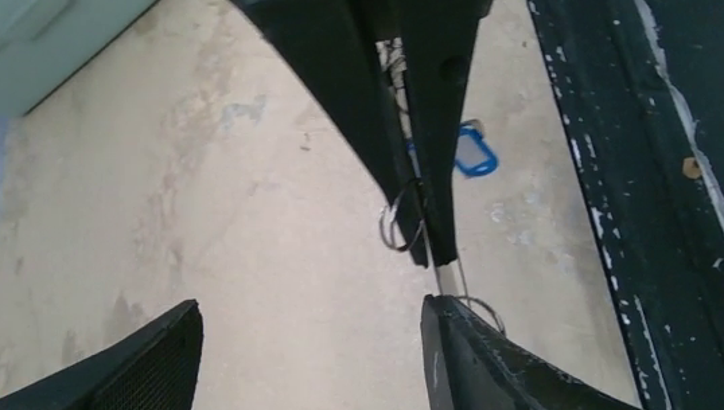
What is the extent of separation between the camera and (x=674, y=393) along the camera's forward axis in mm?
295

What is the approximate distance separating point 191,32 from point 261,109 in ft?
0.526

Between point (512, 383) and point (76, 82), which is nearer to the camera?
point (512, 383)

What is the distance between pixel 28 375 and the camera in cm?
60.9

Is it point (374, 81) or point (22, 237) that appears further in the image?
point (22, 237)

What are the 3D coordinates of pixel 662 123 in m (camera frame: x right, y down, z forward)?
(0.170, -0.046, 0.329)

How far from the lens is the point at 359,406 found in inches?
15.33

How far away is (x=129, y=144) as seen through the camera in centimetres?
61.9

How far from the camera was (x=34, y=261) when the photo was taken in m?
0.663

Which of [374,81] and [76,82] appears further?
[76,82]

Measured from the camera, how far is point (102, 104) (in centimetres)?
67.0

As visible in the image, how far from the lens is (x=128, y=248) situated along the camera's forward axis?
22.50 inches

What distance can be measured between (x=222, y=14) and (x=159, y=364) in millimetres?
539

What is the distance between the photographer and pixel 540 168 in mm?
367

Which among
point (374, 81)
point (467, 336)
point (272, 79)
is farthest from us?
point (272, 79)

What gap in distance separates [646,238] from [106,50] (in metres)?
0.634

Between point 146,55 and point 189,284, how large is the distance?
0.948 ft

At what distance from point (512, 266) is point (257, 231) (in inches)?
8.60

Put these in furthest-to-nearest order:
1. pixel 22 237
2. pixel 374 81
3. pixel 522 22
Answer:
pixel 22 237 > pixel 522 22 > pixel 374 81

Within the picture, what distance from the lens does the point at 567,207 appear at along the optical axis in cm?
35.2

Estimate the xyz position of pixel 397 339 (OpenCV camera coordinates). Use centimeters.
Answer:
(2.4, 9.1, 38.8)

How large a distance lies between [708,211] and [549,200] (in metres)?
0.085

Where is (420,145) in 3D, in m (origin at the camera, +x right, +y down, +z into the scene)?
(0.016, -0.016, 0.161)
